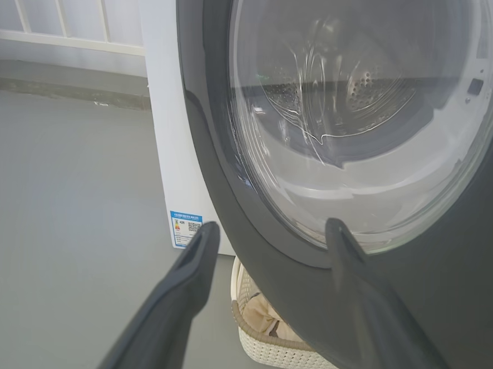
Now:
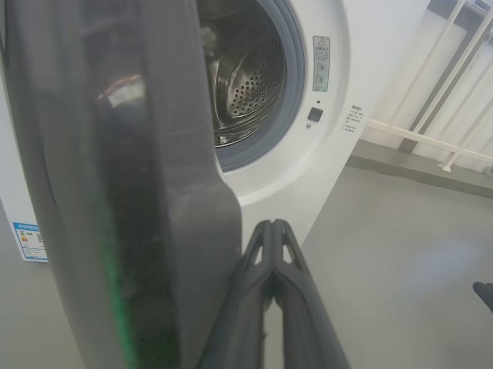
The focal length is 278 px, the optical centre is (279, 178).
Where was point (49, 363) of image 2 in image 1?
[193, 348]
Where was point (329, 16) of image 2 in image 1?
out of view
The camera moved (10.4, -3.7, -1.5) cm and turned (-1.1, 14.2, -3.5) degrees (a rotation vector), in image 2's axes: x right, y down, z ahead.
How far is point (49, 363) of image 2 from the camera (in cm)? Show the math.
Same point in image 1: (193, 348)
Lens distortion: too large to triangulate
Depth by eye ~ 44.1 cm
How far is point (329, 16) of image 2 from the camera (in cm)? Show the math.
Same point in image 1: out of view, so can't triangulate
Depth by eye ~ 36.6 cm
